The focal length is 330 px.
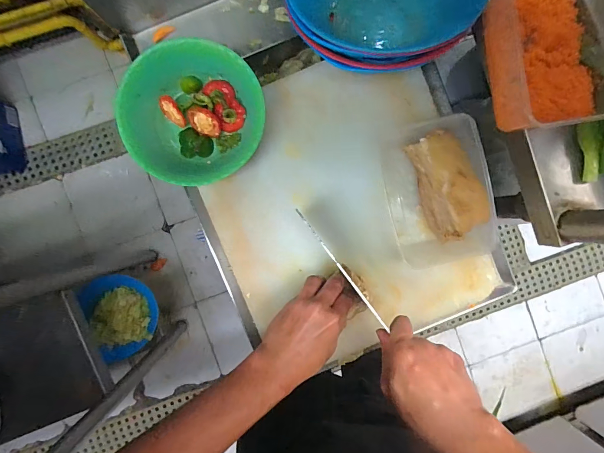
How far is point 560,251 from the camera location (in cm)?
128.2

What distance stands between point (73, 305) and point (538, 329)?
60.41 inches

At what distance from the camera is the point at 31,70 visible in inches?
45.46

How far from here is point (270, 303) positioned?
1.535 feet

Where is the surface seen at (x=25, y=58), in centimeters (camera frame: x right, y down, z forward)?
(-93.6, -56.7, 112.9)

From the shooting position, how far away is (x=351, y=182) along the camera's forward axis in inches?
18.39

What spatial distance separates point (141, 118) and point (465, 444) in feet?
1.591

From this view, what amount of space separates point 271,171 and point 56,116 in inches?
48.01

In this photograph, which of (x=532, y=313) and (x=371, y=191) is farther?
(x=532, y=313)

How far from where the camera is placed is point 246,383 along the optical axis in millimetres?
330

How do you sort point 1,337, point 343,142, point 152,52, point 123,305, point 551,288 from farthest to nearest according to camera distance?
point 551,288 → point 123,305 → point 1,337 → point 343,142 → point 152,52

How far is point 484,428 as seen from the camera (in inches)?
11.55

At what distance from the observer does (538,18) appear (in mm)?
372

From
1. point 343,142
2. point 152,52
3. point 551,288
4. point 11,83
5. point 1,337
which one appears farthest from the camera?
point 551,288

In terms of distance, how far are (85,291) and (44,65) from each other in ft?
2.758

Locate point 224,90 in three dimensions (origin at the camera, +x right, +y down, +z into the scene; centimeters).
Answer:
(-10.0, -17.7, 43.2)

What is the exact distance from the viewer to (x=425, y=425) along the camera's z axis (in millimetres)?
308

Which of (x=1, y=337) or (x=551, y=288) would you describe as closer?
(x=1, y=337)

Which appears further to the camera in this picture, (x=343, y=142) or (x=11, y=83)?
(x=11, y=83)

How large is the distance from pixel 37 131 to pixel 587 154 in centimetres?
153.3

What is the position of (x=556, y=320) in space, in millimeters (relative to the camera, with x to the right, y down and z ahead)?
(983, 364, 1287)

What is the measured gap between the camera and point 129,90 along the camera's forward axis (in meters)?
0.396

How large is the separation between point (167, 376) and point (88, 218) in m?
0.657
